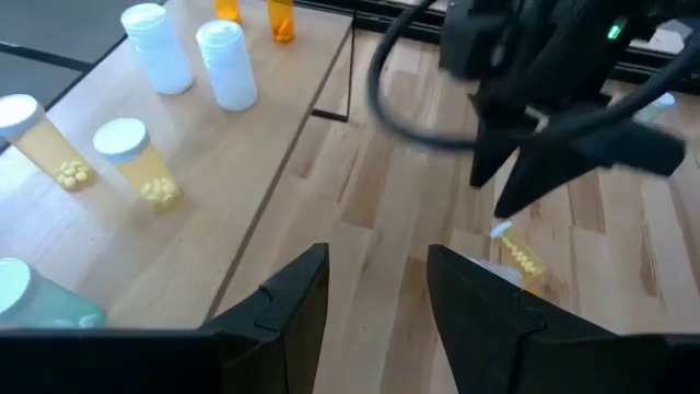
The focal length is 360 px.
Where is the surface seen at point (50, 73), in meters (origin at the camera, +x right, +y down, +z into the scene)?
(-1.486, -0.621, 1.728)

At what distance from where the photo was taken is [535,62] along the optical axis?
0.20 metres

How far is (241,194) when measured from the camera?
0.25 meters

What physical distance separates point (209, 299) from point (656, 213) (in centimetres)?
50.9

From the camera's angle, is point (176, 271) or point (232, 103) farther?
point (232, 103)

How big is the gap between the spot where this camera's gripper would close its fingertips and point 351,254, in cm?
27.9

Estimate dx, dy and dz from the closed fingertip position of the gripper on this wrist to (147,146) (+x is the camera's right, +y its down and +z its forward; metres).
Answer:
(-0.124, -0.049, 0.087)

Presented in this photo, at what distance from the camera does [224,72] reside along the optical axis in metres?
0.26

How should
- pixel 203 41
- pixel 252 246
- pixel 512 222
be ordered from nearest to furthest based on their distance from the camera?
pixel 203 41
pixel 252 246
pixel 512 222

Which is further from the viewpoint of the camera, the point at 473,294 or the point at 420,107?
the point at 420,107

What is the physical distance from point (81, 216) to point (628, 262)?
1.698 ft

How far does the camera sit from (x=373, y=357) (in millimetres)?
331

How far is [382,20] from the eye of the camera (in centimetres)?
60.5

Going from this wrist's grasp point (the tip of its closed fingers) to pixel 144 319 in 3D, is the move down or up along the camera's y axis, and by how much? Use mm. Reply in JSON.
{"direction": "down", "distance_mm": 48}

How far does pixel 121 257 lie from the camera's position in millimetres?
217

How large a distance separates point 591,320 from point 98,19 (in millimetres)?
2599

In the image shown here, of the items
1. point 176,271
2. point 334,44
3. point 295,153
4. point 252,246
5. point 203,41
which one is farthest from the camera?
point 295,153

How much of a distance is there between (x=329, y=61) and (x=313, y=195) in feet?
0.52

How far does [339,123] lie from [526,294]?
0.44m

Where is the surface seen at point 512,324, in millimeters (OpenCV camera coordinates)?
(28, 22, 61)

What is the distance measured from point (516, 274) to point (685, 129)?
0.38 meters

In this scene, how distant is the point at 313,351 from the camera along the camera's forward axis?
82 millimetres

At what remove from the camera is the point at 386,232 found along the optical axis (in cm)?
40.1

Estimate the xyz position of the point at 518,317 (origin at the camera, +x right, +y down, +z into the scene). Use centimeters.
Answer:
(3.0, 2.1, 6.3)

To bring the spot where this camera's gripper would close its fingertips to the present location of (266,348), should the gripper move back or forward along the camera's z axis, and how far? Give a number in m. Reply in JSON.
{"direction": "back", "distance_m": 0.059}

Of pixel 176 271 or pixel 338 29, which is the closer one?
pixel 176 271

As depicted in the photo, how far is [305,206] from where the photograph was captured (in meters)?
0.41
